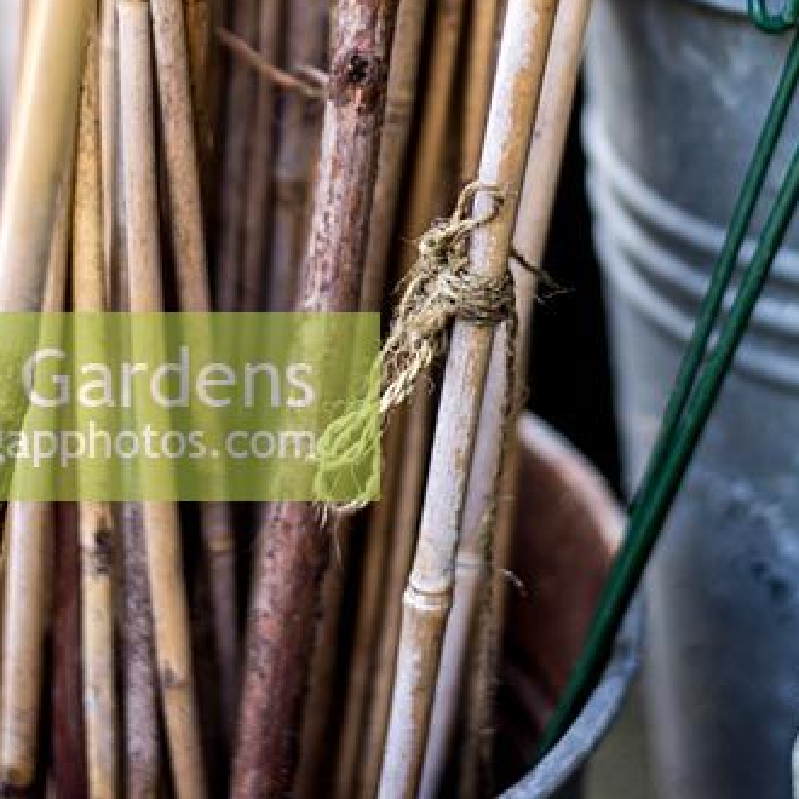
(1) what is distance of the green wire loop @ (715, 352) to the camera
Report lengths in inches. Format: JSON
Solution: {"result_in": 31.4}
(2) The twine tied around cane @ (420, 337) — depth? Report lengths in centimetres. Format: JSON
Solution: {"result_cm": 72.7}
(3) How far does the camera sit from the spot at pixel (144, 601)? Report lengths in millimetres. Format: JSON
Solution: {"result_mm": 797}
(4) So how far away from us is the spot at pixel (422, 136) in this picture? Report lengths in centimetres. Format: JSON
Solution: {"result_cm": 82.2}
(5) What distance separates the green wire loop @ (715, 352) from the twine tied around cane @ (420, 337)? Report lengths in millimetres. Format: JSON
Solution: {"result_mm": 105}
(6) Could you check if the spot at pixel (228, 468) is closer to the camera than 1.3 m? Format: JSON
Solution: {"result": true}
